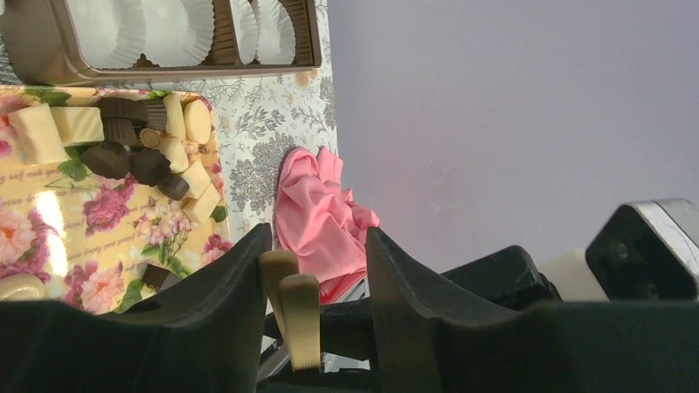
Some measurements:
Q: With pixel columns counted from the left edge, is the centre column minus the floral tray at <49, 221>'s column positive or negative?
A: positive
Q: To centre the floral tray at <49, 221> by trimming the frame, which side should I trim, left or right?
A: right
